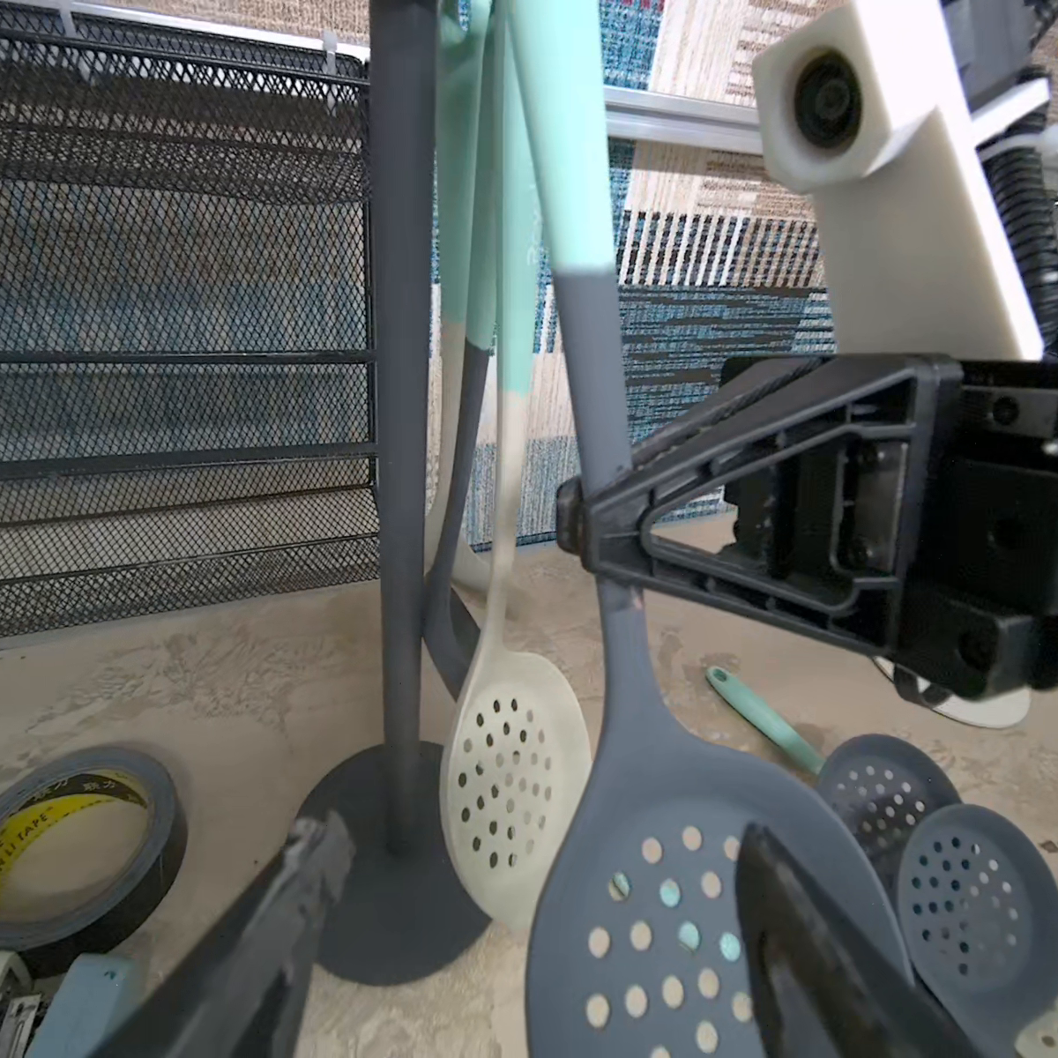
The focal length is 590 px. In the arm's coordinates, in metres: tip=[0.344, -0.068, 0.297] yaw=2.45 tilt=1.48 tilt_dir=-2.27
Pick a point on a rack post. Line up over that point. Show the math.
Rack post: pixel (399, 366)
Spot straight below the gripper: (511, 1003)
Gap right in the image ≈ -0.050 m
Gap up in the image ≈ 0.145 m
Image right, in the arm's axes = (cos(yaw), sin(yaw)) = (cos(2.45), sin(2.45)) = (-0.770, 0.638)
Image up, in the arm's axes = (-sin(yaw), cos(yaw)) = (-0.638, -0.770)
Move = gap right × image right + gap up × image up = -0.050 × (-0.770, 0.638) + 0.145 × (-0.638, -0.770) = (-0.054, -0.144) m
Target = tip + move = (0.344, -0.068) + (-0.054, -0.144) = (0.290, -0.212) m
Distance to move = √((-0.054)² + (-0.144)²) = 0.154 m
Already lined up (within 0.02 m)? 0.154 ≥ 0.02, so no
